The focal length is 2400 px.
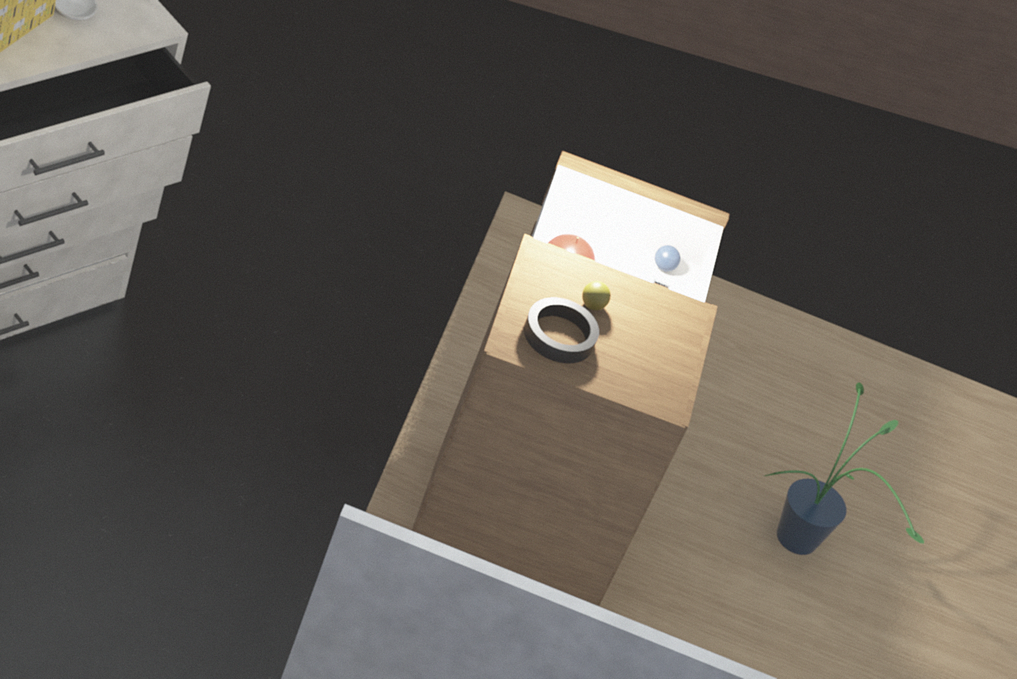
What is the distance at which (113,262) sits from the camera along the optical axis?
4832 mm

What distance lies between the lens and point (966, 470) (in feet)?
13.04

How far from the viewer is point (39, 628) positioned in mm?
4333

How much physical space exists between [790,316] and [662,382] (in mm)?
925

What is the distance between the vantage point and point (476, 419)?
3268 mm

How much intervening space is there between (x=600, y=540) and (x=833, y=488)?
0.52 m

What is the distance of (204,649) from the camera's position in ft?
14.45

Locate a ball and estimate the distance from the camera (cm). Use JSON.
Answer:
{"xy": [596, 296], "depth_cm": 327.6}

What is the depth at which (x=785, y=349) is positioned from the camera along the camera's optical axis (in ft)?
13.31

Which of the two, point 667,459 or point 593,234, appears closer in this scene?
point 667,459

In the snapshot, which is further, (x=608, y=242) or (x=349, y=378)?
(x=349, y=378)

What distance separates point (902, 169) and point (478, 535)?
289.8 cm

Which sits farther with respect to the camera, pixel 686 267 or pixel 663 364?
pixel 686 267

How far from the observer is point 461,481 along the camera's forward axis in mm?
3353

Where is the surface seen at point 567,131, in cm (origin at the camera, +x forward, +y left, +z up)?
(575.9, -14.2, 49.8)

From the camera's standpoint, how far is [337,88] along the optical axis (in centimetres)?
562.7

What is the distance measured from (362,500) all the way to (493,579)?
185.7 centimetres

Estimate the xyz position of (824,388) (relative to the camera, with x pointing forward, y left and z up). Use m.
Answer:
(4.017, -0.528, -0.082)
